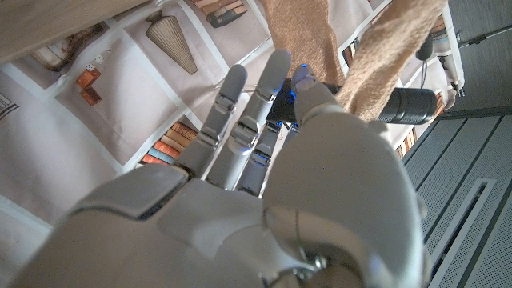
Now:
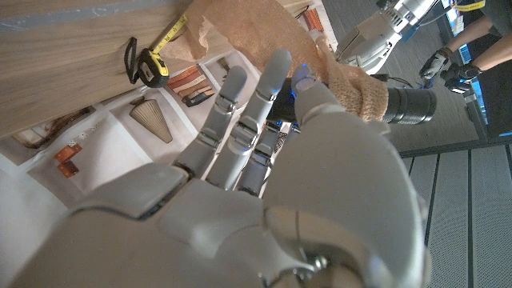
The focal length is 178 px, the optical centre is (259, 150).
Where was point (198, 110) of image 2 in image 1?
[225, 33]
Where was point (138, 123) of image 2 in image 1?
[157, 47]
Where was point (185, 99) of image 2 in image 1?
[210, 17]
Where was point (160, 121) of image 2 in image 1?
[182, 45]
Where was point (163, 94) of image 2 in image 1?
[184, 9]
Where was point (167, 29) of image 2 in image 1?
out of view
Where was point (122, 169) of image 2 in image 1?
[144, 101]
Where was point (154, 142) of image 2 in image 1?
[176, 72]
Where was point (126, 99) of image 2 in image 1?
[141, 14]
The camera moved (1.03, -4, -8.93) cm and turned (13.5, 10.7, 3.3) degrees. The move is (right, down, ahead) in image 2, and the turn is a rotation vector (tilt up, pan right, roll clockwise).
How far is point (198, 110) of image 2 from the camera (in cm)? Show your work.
In image 1: (225, 33)
Lens distortion: small, but non-square pixels can throw off triangulation
Estimated depth ≈ 58.1 cm
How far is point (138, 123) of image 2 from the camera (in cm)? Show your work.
In image 1: (157, 47)
Lens distortion: small, but non-square pixels can throw off triangulation
Estimated depth ≈ 48.4 cm
